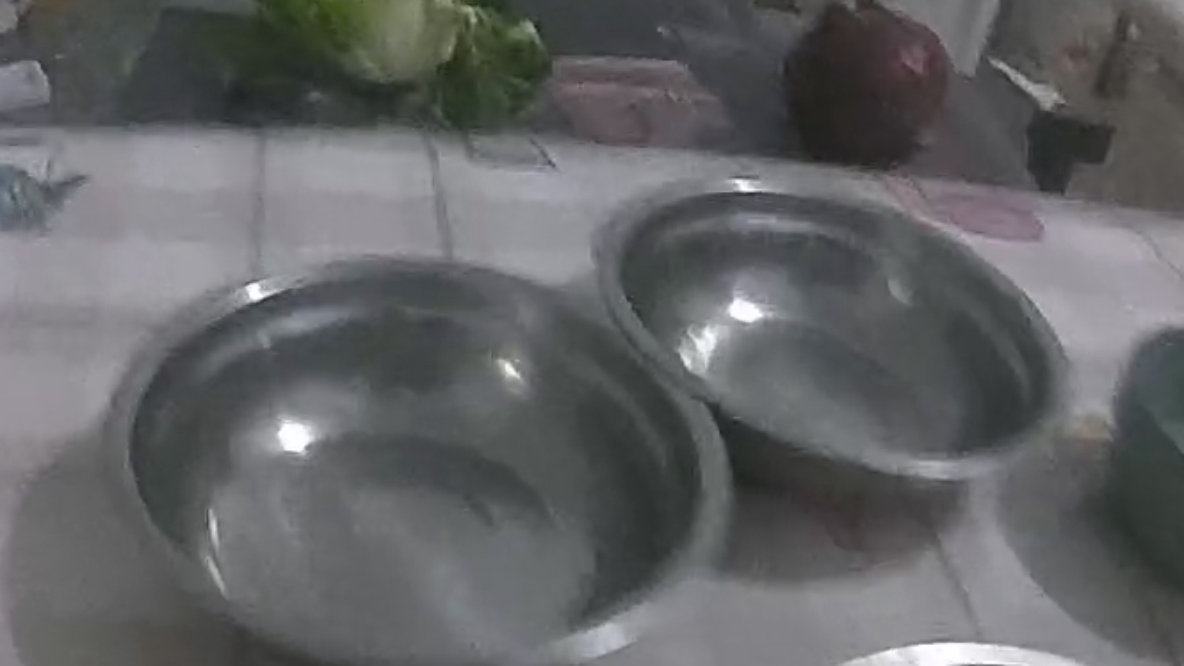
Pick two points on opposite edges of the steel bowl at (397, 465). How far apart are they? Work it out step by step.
Real span ≈ 16.5 cm
Opposite edges: (118, 470), (725, 470)
Span in pixels = 725 - 118 = 607 px
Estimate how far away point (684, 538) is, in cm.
35.0
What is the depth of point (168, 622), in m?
0.361
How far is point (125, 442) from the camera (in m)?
0.344
